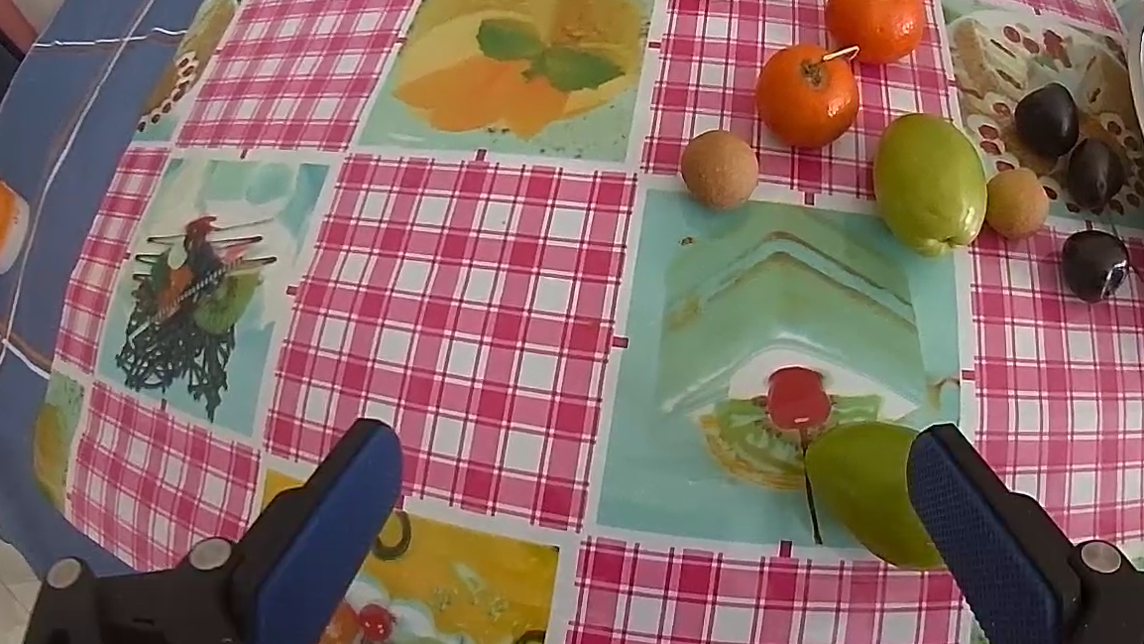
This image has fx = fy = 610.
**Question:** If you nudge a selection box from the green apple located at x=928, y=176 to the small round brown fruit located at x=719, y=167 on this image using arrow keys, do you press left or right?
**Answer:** left

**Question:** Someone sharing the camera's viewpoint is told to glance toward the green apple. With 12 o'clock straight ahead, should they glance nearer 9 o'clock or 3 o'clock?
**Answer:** 3 o'clock

